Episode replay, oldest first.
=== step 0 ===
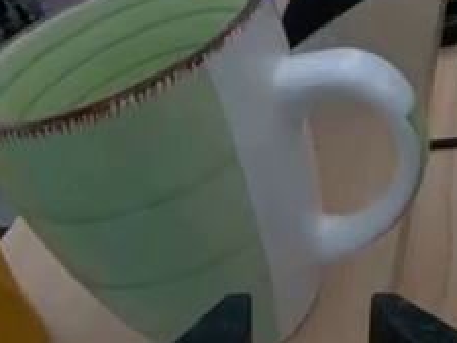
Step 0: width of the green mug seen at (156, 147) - 10.8cm.
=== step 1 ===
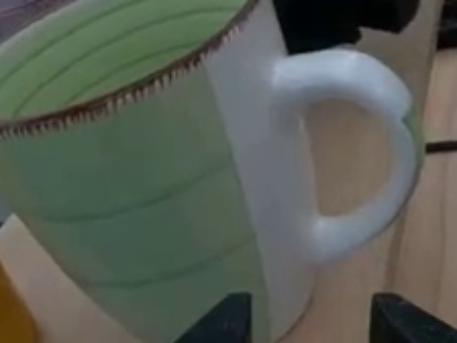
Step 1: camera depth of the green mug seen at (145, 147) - 14.6cm.
